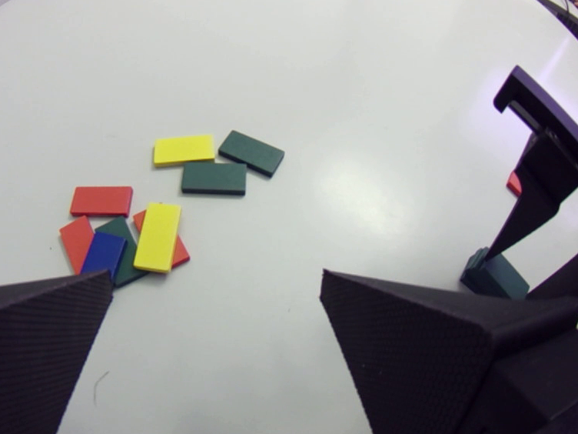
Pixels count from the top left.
Distance of pixel [179, 405] relative to the yellow brick at pixel [183, 150], in inches? Use a full sentence.
The real-world distance between the yellow brick at pixel [183, 150] and pixel [179, 405] is approximately 6.4 inches.

Distance of pixel [229, 432] relative to pixel [463, 210], in inches? Use a full sentence.
The real-world distance between pixel [463, 210] and pixel [229, 432] is approximately 8.5 inches.

Distance of pixel [414, 59] relative to pixel [466, 175], in inches? Use a full sentence.
The real-world distance between pixel [466, 175] and pixel [414, 59] is approximately 5.7 inches.

Distance of pixel [340, 298] relative to pixel [281, 247], in inches? Use a full sentence.
The real-world distance between pixel [281, 247] and pixel [340, 298] is approximately 4.3 inches.

Estimate how far from the lens the yellow brick at pixel [183, 150] is. (in inches) Use a full sentence.
The yellow brick at pixel [183, 150] appears at a camera distance of 9.0 inches.

Looking at this photo, what's the depth of pixel [466, 175], in inches? Use a full sentence.
The distance between the camera and pixel [466, 175] comes out to 10.3 inches.

